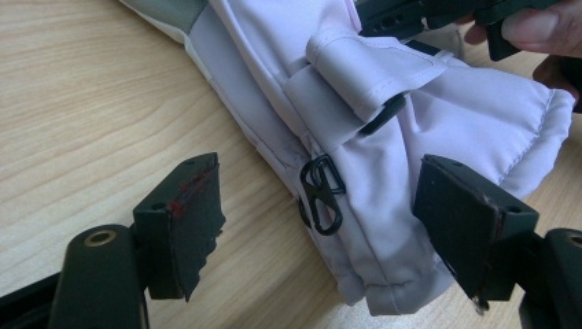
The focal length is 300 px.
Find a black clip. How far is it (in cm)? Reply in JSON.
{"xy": [320, 192], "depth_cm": 9.1}
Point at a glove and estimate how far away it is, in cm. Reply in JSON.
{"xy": [346, 104], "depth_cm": 8.9}
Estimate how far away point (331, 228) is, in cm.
9.1
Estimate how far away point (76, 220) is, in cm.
10.8
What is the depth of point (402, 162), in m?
0.098
